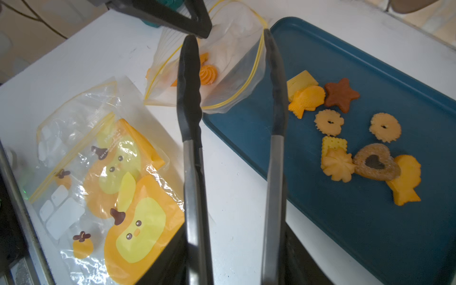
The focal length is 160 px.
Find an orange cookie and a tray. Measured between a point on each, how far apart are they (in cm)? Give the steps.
Orange cookie: at (385, 127), depth ≈ 24.3 cm
Tray: at (401, 240), depth ≈ 20.4 cm
Difference across the image ≈ 14.0 cm
Depth difference = 24.3 - 20.4 = 3.9 cm
Total distance = √(difference across the image² + depth difference²) = √(14.0² + 3.9²) = 14.5 cm
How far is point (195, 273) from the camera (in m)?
0.067
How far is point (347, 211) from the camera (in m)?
0.218
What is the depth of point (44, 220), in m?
0.243
